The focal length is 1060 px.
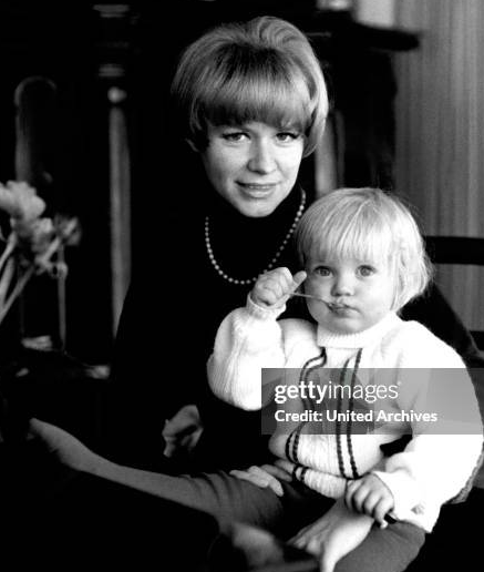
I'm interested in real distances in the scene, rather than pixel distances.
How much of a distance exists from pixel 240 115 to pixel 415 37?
6.77ft

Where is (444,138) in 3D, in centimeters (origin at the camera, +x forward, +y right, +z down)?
(354, 68, -49)

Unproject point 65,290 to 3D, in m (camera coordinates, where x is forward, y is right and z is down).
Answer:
(2.72, -0.45, 0.01)

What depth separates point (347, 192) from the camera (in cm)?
139

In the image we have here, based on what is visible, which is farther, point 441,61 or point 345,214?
point 441,61

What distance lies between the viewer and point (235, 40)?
154 cm

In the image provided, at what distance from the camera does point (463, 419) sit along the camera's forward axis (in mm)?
1308

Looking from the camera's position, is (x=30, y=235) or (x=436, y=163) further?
(x=436, y=163)

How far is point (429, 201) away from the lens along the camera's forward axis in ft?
11.8

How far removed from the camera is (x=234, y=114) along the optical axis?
151 centimetres

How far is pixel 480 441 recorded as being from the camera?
4.30 ft

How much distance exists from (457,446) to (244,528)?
380 mm

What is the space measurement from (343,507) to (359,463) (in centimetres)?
10

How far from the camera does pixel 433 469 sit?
125cm

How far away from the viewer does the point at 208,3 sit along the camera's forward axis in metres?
2.83

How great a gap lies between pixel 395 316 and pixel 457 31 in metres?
2.32

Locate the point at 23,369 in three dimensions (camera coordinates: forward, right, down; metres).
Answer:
(2.35, -0.48, 0.18)

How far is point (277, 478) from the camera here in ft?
4.57

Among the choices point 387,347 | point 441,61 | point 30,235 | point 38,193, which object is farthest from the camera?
point 441,61

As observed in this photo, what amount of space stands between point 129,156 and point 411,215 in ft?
4.69

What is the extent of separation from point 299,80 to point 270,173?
0.14 meters

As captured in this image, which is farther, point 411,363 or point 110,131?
point 110,131

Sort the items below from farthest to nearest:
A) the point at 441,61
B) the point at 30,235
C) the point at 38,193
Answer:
the point at 441,61
the point at 38,193
the point at 30,235
